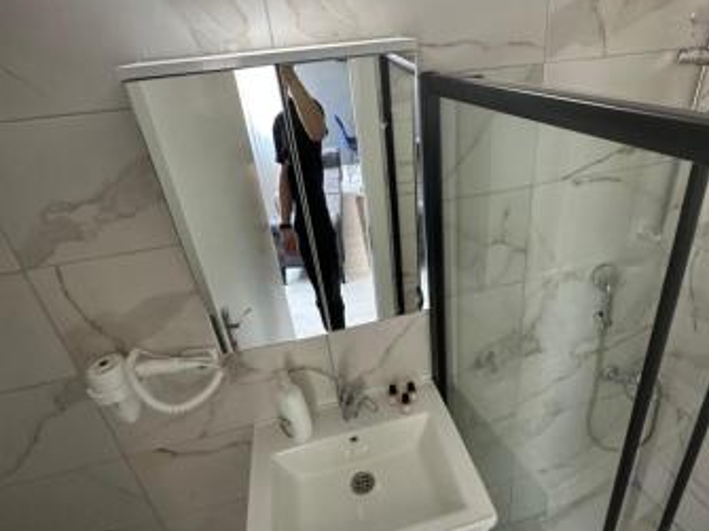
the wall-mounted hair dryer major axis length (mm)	268
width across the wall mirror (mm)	522
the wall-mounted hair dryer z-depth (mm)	1015
